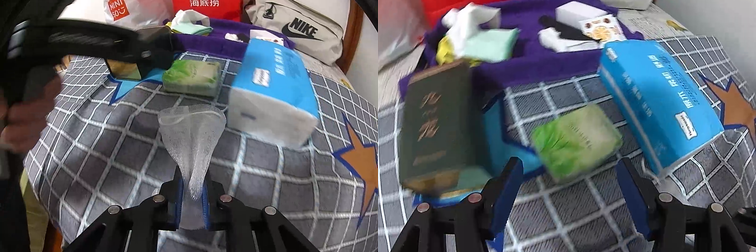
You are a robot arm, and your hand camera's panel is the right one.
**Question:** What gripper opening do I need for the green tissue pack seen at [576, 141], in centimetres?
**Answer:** 7.6 centimetres

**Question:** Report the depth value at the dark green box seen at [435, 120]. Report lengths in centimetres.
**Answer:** 12.3 centimetres

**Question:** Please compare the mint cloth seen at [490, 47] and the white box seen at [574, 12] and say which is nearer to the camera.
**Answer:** the mint cloth

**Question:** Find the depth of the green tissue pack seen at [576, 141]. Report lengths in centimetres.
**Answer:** 16.9 centimetres

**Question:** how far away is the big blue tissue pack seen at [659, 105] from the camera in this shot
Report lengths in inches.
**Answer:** 6.4 inches

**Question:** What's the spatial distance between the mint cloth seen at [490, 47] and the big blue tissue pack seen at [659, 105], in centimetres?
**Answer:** 20.2 centimetres

